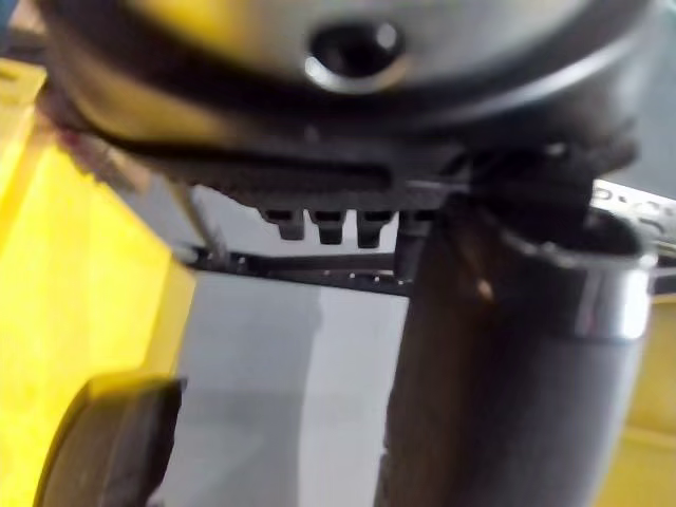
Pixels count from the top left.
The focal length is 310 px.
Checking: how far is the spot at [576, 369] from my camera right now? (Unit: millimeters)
42 mm
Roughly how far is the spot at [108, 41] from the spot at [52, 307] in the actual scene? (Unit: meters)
0.240 m
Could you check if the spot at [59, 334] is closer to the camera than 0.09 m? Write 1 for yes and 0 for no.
0
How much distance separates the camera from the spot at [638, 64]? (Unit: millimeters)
39 mm
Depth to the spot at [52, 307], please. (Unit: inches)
8.1 in
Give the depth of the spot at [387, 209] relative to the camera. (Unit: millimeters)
76 mm
